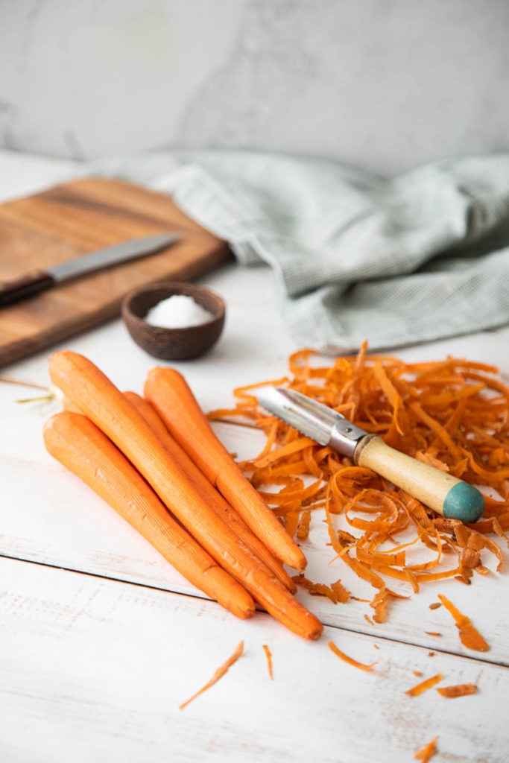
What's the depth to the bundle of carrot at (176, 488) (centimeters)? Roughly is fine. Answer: I'd estimate 57 centimeters.
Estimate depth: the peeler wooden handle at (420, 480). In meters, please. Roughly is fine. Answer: 0.58 meters from the camera.
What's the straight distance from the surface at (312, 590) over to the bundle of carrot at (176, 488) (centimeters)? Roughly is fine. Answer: Just about 9 centimeters.
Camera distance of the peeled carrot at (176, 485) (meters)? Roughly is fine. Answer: Somewhere near 0.57 meters.
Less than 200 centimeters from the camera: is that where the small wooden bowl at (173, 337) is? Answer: Yes.
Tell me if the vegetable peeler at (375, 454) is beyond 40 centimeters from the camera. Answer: Yes.
